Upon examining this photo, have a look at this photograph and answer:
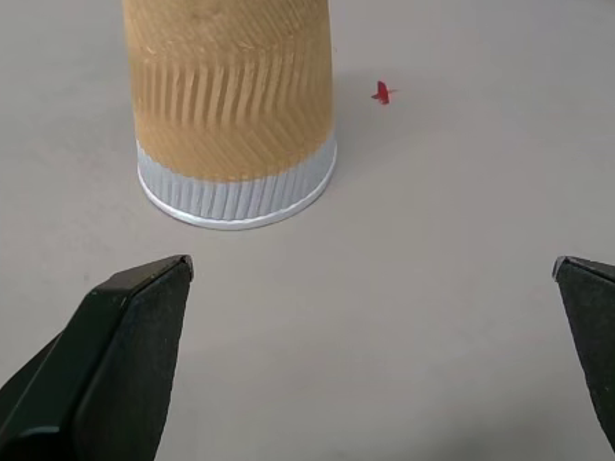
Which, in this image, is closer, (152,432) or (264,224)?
(152,432)

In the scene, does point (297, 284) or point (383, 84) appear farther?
point (383, 84)

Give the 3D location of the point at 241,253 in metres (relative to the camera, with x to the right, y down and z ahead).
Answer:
(-0.022, 0.008, 0.184)

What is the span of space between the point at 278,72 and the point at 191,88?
25 millimetres

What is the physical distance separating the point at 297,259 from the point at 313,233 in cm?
1.3

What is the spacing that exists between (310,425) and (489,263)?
82 mm

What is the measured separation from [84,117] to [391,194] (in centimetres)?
12.9

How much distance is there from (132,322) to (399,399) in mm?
96

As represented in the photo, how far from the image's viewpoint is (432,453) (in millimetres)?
138

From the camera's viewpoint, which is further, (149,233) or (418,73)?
(418,73)

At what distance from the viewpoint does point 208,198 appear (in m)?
0.183

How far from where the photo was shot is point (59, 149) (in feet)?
0.700

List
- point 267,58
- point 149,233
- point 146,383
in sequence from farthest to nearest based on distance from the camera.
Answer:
point 149,233
point 267,58
point 146,383

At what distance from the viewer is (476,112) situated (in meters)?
0.235

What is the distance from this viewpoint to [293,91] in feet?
0.548

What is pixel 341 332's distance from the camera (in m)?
0.164

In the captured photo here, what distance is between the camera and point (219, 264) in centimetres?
18.0

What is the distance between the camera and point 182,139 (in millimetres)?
169

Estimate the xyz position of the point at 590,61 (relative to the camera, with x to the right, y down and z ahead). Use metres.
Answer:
(0.140, -0.084, 0.263)

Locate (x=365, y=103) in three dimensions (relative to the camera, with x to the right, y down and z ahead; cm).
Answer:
(2.5, -5.5, 23.6)

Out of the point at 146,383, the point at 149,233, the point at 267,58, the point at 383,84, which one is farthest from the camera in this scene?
the point at 383,84

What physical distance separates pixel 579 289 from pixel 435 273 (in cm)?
8.6

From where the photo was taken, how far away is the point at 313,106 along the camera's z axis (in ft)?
0.581
